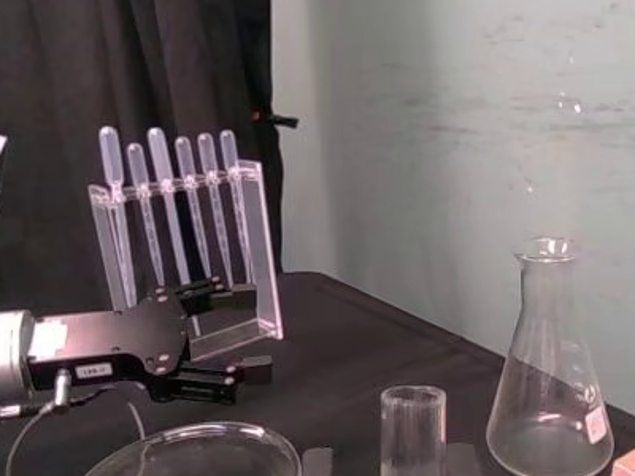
> camera to the spot at pixel (61, 116) distance pls
Somewhere near 116cm.
> What depth would a depth sensor at the camera report for the spot at pixel (473, 394)?
Its depth is about 52cm.
> How far into the scene is the spot at pixel (424, 383), counting from the camera?
The camera is 55cm from the spot at pixel (424, 383).
> i need the depth for the spot at pixel (186, 126)
The spot at pixel (186, 126) sits about 96cm away.
> Checking: how far is the spot at pixel (146, 462) from my camera right now?
Maybe 29cm.
> From where this photo was taken, how far away is the spot at pixel (289, 37)?
Looks like 141cm.
> Distance from the spot at pixel (473, 394) to the spot at pixel (186, 126)?
~63cm
